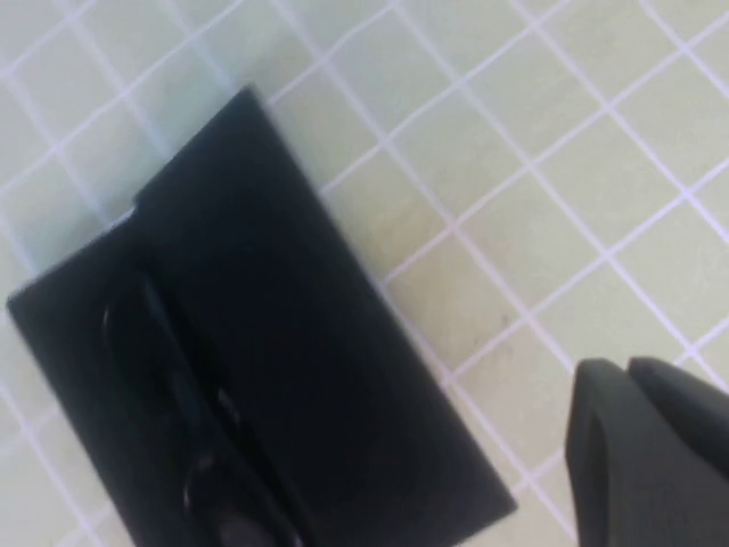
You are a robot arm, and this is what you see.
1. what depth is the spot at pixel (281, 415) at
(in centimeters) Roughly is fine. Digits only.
26
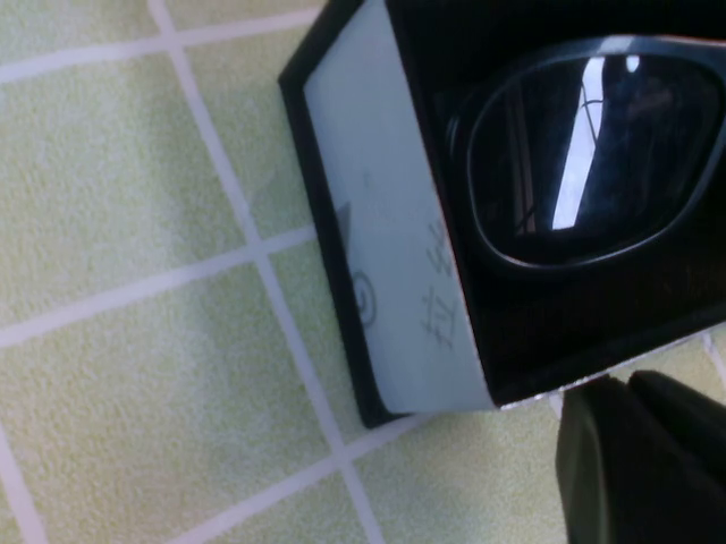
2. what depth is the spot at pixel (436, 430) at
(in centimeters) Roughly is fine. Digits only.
13
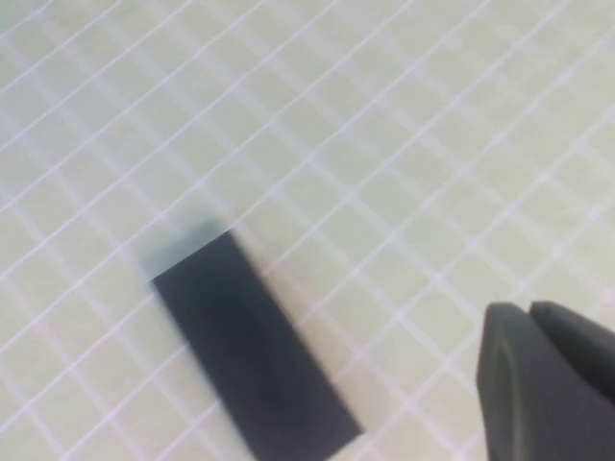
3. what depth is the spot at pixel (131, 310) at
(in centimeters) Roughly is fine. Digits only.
46
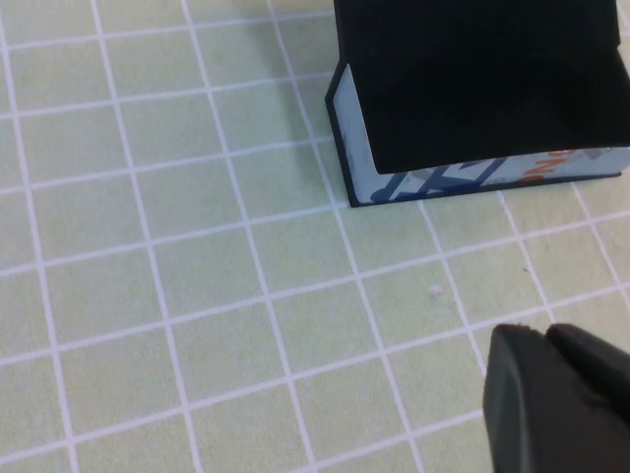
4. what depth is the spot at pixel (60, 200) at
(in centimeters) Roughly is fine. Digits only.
28
